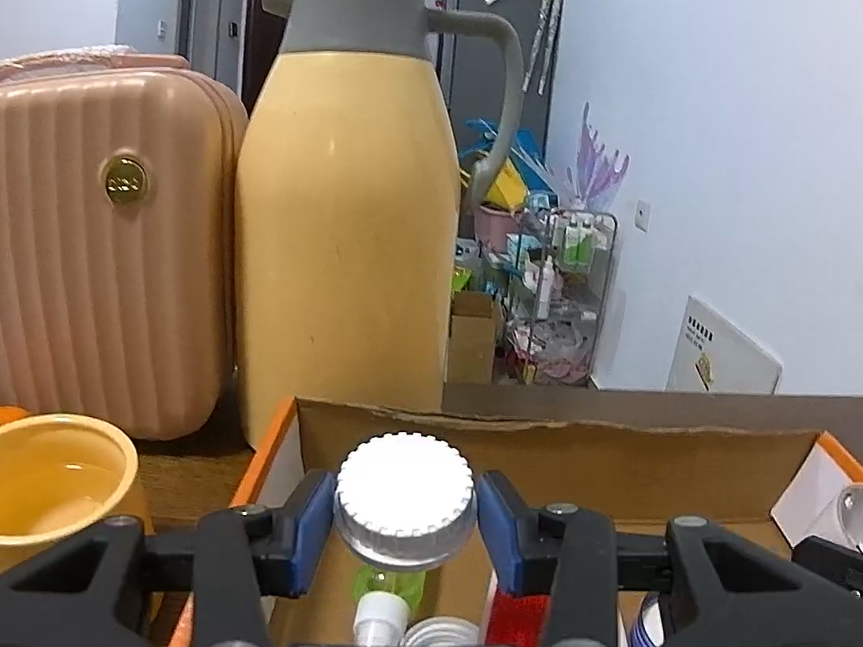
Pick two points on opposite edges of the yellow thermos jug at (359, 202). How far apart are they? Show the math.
Physical span ≈ 13.2 cm
Opposite edges: (236, 185), (459, 217)
Span in the image = √((459 - 236)² + (217 - 185)²) = 225 px
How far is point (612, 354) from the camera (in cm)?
188.8
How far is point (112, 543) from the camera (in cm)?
8.4
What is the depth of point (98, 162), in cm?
27.9
